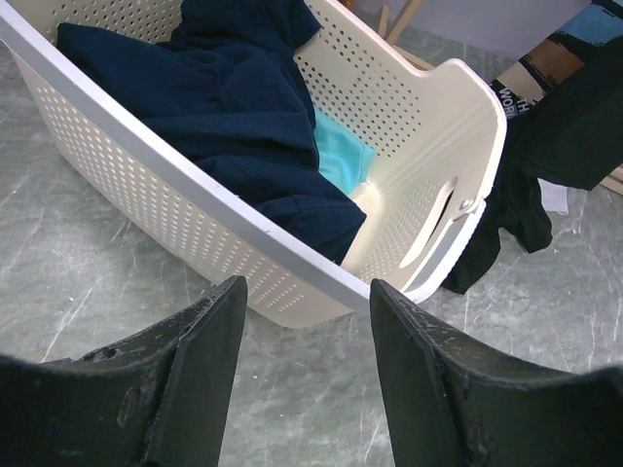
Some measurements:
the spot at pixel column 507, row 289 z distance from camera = 53.3 centimeters
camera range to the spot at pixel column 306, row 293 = 27.6 centimeters
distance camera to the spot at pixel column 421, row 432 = 8.2 centimeters
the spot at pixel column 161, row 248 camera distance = 38.3 centimeters
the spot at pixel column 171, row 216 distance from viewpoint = 29.2 centimeters
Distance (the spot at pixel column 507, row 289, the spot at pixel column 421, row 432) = 51.8 centimeters
